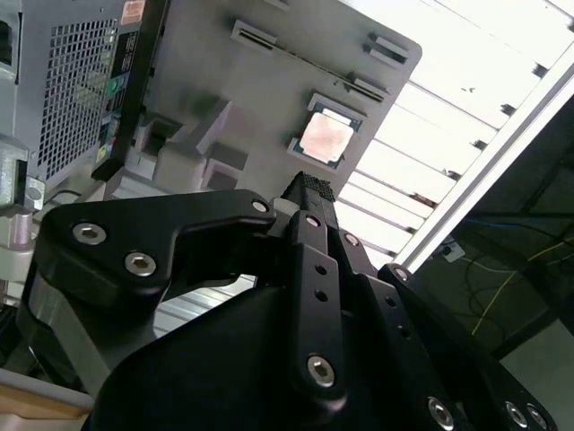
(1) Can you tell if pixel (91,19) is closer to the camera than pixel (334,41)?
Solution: Yes
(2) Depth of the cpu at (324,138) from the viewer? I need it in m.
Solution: 0.343 meters
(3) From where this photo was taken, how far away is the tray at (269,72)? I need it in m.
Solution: 0.327 meters
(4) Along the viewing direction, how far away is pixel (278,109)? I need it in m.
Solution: 0.344 meters
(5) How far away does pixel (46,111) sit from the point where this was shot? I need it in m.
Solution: 0.219 meters
